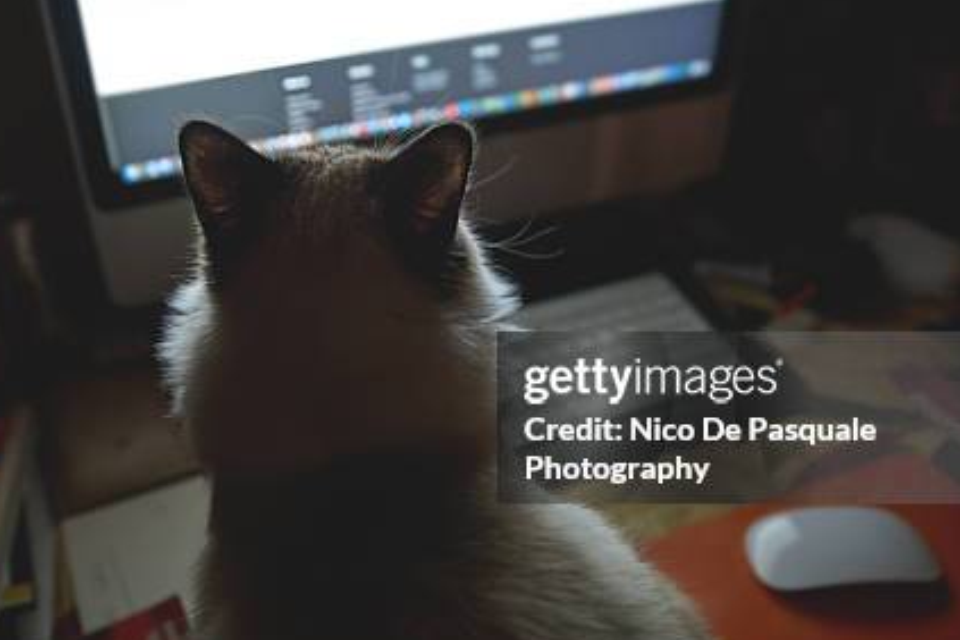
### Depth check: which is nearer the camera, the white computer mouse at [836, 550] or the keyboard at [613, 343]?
the white computer mouse

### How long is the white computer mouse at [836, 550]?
approx. 10.5 cm

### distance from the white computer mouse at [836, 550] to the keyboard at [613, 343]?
approx. 18.9 cm

